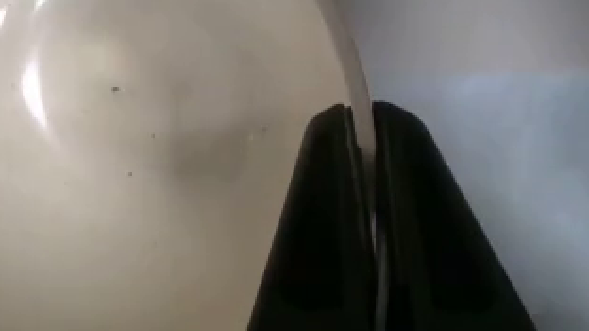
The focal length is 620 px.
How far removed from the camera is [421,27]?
1.688 feet

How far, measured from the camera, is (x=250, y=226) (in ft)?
0.57

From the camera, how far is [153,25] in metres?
0.17

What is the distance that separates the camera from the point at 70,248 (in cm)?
18.4

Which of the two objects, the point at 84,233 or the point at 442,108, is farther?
the point at 442,108

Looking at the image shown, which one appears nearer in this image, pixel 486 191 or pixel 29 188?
pixel 29 188

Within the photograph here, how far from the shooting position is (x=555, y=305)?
2.114ft

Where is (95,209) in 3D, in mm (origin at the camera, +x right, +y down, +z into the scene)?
(-60, 13, 188)

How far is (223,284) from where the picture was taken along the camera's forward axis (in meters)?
0.17

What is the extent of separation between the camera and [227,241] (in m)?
0.17

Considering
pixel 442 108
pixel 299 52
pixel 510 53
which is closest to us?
pixel 299 52

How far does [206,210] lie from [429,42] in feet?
1.25

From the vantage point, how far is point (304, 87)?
15.4 centimetres

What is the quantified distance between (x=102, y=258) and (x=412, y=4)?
40.2 centimetres

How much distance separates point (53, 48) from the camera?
0.611 feet

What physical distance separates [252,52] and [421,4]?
0.38m

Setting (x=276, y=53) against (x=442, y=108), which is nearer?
(x=276, y=53)

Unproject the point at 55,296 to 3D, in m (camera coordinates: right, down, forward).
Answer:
(-0.066, 0.036, 0.176)

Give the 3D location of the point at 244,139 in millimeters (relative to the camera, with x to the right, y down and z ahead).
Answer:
(-14, -8, 174)

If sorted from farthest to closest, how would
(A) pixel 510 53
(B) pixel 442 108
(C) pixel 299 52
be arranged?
(B) pixel 442 108
(A) pixel 510 53
(C) pixel 299 52

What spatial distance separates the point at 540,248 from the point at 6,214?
589 mm

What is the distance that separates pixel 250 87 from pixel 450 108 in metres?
0.56

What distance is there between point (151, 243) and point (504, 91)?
0.58 meters
